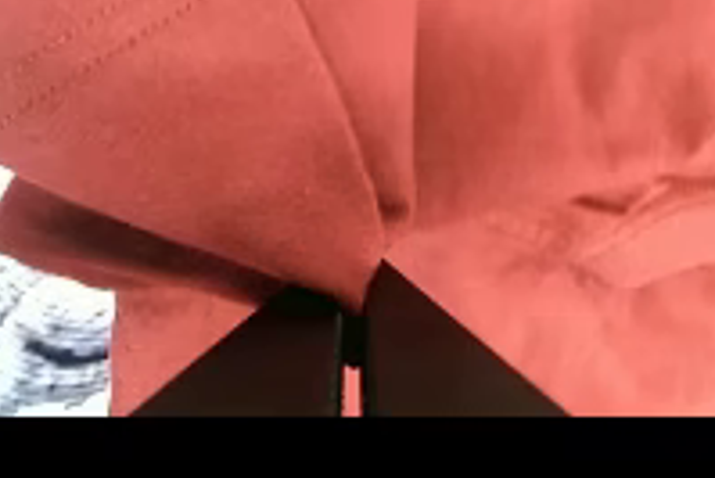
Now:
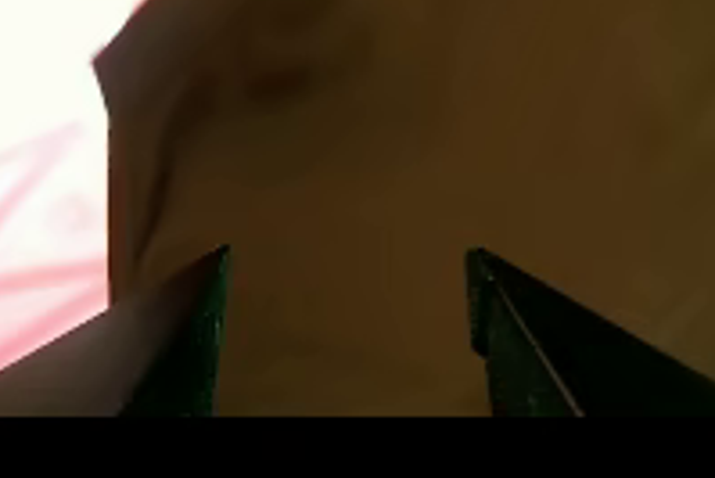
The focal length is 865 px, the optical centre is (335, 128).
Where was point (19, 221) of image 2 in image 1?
out of view
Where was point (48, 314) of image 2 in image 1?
out of view
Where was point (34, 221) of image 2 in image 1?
out of view
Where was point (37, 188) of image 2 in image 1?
out of view
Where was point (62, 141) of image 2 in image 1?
out of view
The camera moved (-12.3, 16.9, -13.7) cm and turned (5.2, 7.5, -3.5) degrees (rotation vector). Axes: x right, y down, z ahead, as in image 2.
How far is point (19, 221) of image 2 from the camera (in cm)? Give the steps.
Match in image 1: out of view, so can't triangulate
Estimated depth ≈ 28.8 cm
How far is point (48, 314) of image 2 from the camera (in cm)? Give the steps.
Match in image 1: out of view, so can't triangulate
Estimated depth ≈ 30.4 cm
